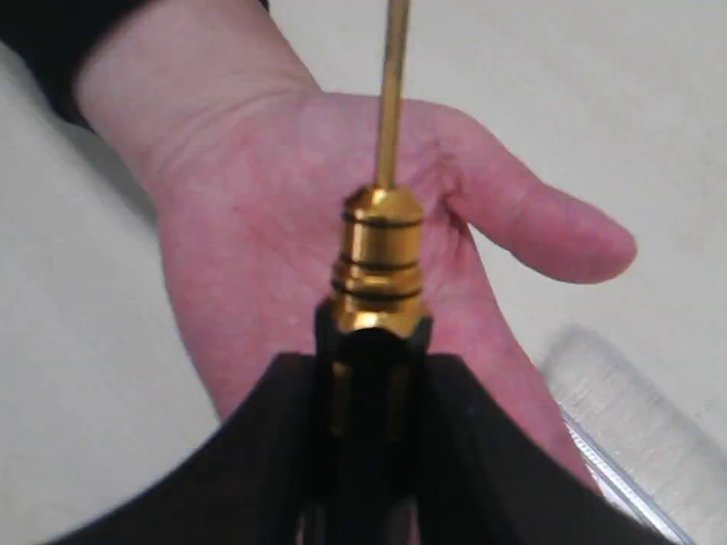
### Tell me whether the screwdriver at x=378, y=250 is closer to the camera than pixel x=618, y=371. Yes or no?
yes

### Tell me whether pixel x=79, y=510 is closer to the camera than pixel x=410, y=501. Yes or no?
no

### Tell me whether pixel x=693, y=303 is closer to the camera than pixel x=207, y=30. Yes or no?
no

### Tell me whether pixel x=149, y=169 is closer to the camera than pixel x=407, y=157. Yes or no?
no

### how far apart pixel x=79, y=510 and the screwdriver at x=378, y=250
Use millimeters. Just the number.
286

